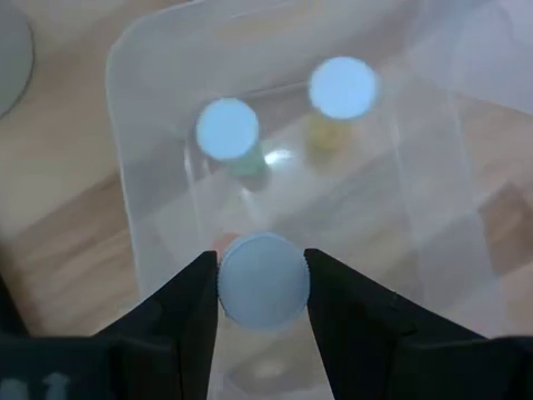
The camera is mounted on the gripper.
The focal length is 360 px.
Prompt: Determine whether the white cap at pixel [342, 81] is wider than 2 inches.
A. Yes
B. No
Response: B. No

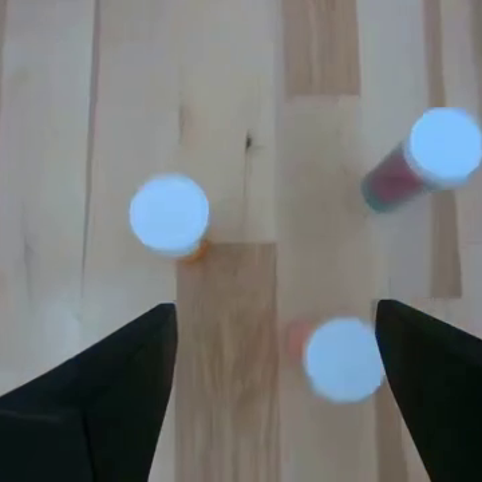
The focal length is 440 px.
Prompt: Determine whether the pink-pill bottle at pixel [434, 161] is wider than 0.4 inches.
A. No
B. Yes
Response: B. Yes

